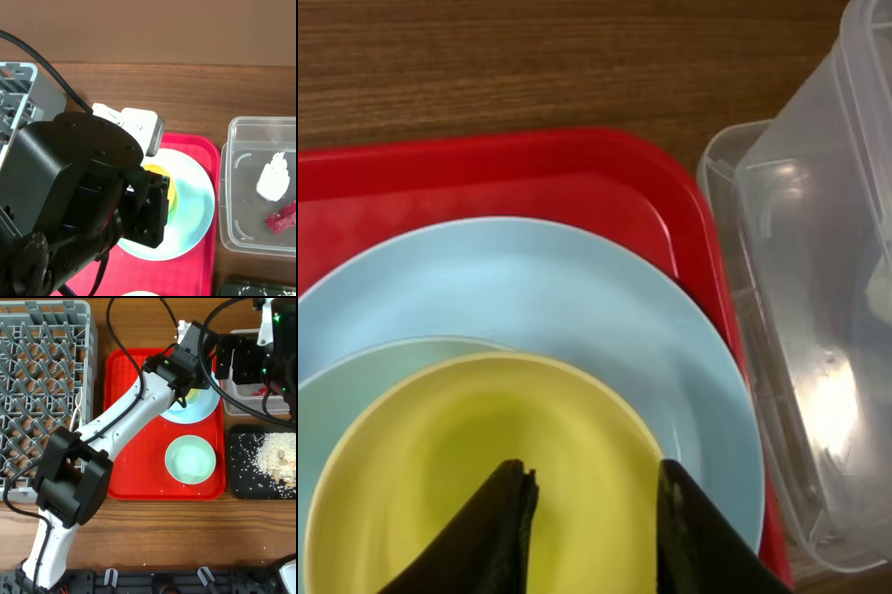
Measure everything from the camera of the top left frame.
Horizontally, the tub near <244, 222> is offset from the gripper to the right.
